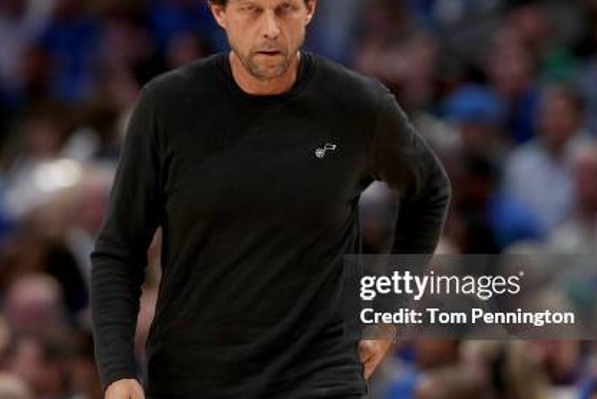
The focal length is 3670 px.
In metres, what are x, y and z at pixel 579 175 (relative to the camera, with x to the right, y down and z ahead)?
(1.27, -0.11, 16.64)

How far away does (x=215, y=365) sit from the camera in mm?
7311

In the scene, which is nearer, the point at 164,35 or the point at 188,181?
the point at 188,181

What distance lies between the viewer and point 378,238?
16.0 meters

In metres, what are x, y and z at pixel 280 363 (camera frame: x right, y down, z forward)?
(-0.04, 0.33, 7.28)

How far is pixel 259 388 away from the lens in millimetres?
7257

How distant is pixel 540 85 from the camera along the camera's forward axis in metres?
19.2

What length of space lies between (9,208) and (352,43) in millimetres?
2581

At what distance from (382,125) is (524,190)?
10188 millimetres

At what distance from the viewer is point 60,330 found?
15.4 metres

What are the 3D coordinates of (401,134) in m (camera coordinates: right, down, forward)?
(0.21, -0.13, 7.58)

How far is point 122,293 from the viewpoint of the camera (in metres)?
7.45

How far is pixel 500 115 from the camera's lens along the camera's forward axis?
18.5 metres

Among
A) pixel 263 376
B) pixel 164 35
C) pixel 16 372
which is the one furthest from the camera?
pixel 164 35

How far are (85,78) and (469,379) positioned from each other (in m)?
10.00

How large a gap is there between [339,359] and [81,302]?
31.7 ft

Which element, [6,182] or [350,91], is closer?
[350,91]

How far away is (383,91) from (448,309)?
0.67 meters

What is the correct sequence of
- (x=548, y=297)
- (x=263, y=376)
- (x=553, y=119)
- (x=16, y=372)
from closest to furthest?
(x=263, y=376) → (x=548, y=297) → (x=16, y=372) → (x=553, y=119)

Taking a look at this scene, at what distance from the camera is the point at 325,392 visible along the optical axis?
287 inches

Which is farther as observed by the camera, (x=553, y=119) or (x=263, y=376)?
(x=553, y=119)

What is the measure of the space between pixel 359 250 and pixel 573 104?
33.6ft

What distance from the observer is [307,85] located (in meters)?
7.52
